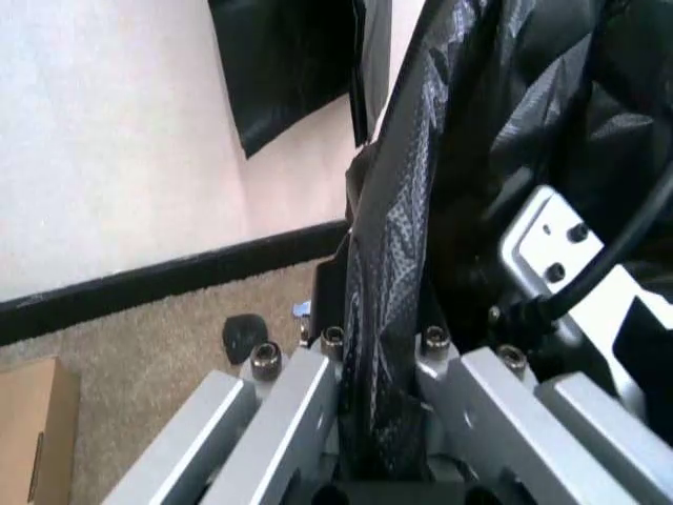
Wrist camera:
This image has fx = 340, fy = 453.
**Question:** Relative to the camera, is the surface at (650, 324) farther off than the surface at (496, 445)?
**Answer:** Yes.

**Question:** Give me the depth of the surface at (248, 221). In mm, please.
**Answer:** 495 mm.

**Question:** Please report the distance between the lens and the surface at (120, 168). In mm, please.
**Answer:** 382 mm.

**Question:** Going by depth from the camera, is the surface at (538, 410) the nearer one relative to the surface at (21, 331)?
**Answer:** Yes.

**Question:** Could you tell me how far apart the surface at (248, 221) and the surface at (21, 331) really are? In mm, please.
**Answer:** 306 mm.

**Question:** camera to the surface at (323, 362) distance pls
In mm, please.
**Answer:** 84 mm.

**Question:** How long would a straight line from the surface at (538, 410) to the surface at (650, 324) be? In mm, please.
**Answer:** 103 mm.

**Question:** what is distance between the surface at (120, 168) and the surface at (496, 445)
In mm, please.
**Answer:** 429 mm.

